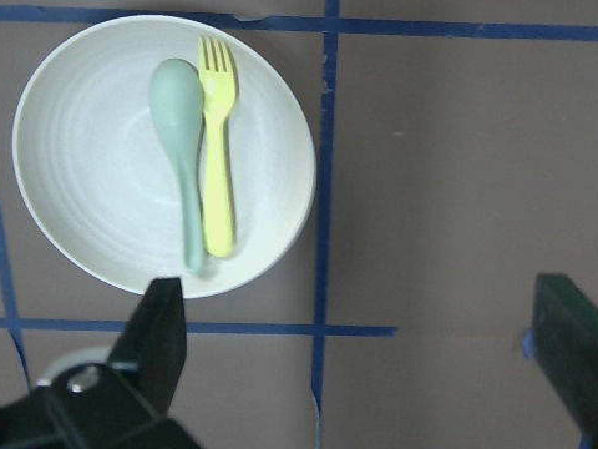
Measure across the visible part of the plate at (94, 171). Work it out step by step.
Physical size ≈ 20.0 cm
Opposite edges: (13, 156), (314, 156)
Apparent size = 314 − 13 = 301 px
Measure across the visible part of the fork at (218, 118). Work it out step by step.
Physical size ≈ 15.6 cm
Opposite edges: (217, 39), (221, 257)
Apparent size = √((221 − 217)² + (257 − 39)²) = 218 px
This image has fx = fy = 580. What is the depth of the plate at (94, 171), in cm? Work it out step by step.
Depth = focal length × physical size / apparent size = 580 × 20.0 / 301 = 38.5 cm
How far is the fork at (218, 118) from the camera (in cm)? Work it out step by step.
Depth = focal length × physical size / apparent size = 580 × 15.6 / 218 = 41.5 cm
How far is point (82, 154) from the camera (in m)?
0.411
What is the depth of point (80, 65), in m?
0.390
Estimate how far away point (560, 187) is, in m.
0.431
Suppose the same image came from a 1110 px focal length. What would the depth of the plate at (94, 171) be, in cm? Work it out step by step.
Depth = focal length × physical size / apparent size = 1110 × 20.0 / 301 = 73.8 cm
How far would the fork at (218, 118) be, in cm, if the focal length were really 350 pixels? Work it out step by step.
Depth = focal length × physical size / apparent size = 350 × 15.6 / 218 = 25.0 cm
